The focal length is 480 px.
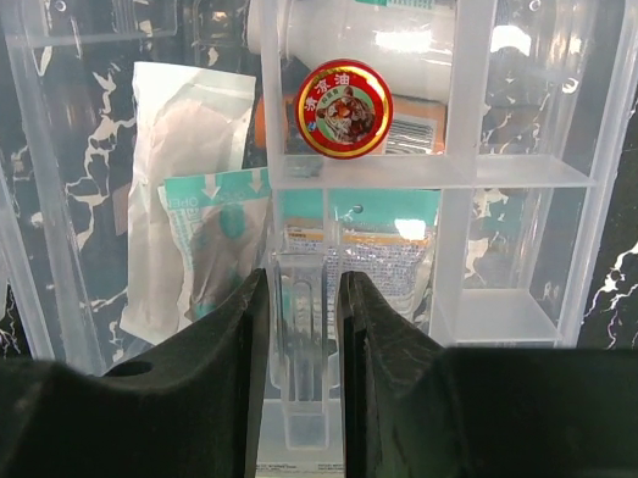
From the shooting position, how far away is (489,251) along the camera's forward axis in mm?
284

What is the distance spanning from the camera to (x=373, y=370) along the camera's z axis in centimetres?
7.2

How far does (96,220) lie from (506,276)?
252mm

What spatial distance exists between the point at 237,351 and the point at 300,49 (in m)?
0.17

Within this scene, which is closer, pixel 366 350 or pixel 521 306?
pixel 366 350

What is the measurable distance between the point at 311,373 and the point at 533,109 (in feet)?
0.60

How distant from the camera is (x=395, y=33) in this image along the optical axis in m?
0.22

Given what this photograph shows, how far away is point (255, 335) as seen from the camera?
0.11m

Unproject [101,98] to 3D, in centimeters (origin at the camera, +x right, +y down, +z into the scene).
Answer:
(-12.0, -7.8, 26.6)

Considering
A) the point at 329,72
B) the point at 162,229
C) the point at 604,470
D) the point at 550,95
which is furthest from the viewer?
the point at 550,95

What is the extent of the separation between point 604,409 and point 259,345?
0.09 metres

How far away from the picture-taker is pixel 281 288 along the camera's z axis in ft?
0.52

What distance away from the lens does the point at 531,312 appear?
0.980ft

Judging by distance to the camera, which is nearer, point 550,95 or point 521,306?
point 550,95

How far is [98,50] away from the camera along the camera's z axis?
257 millimetres

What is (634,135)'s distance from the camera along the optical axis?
0.25m

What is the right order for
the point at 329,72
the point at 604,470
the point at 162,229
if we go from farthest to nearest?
1. the point at 162,229
2. the point at 329,72
3. the point at 604,470

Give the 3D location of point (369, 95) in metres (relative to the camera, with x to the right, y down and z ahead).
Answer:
(0.017, -0.050, 0.165)

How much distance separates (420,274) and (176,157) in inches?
5.34

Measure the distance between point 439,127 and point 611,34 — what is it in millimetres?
109

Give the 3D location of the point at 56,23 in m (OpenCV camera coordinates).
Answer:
(-0.138, -0.114, 0.252)

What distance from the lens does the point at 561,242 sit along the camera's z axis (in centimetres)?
27.5

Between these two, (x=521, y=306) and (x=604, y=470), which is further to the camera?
(x=521, y=306)
